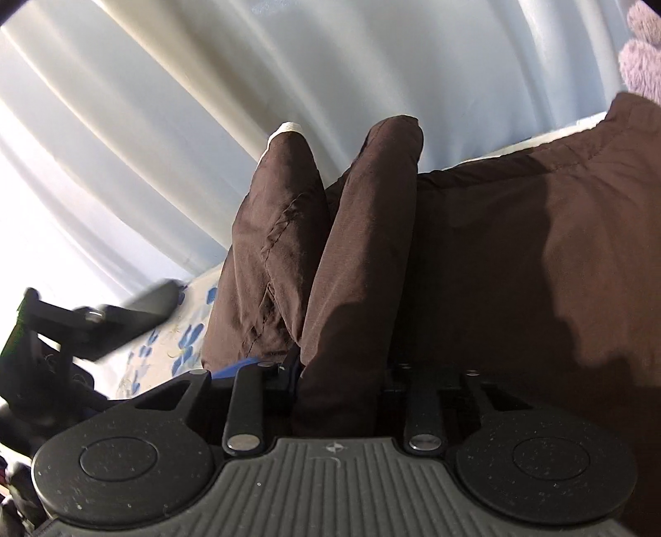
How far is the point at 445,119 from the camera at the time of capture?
421mm

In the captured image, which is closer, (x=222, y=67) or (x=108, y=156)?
(x=222, y=67)

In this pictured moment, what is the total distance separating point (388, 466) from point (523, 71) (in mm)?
523

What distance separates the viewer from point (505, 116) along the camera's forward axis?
38.7cm

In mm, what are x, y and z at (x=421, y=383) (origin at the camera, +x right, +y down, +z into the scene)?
(25, 29, 82)

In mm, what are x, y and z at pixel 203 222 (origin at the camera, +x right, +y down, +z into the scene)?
(-276, -127, 605)

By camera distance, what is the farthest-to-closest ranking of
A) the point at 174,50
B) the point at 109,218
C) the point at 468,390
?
the point at 109,218 > the point at 174,50 > the point at 468,390

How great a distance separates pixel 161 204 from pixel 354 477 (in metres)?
0.672

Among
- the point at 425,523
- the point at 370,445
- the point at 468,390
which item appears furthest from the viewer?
the point at 468,390

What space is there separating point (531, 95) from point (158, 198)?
72.5 cm

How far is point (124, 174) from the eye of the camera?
0.514 m

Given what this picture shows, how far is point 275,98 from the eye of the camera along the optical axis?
41.9 centimetres

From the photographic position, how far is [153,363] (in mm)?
501

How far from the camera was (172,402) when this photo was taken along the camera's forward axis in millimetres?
74

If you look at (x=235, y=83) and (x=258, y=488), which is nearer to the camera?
(x=258, y=488)

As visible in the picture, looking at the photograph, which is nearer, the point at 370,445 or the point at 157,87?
the point at 370,445

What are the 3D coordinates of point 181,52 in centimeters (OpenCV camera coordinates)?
(-24.2, -36.3, 34.2)

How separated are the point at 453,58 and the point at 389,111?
13.8 cm

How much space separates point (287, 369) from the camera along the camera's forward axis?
98 mm

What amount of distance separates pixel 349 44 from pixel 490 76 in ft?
0.710

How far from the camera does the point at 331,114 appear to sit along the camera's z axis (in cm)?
44.0

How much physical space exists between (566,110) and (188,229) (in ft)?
2.520

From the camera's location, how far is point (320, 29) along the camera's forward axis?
33.2 cm
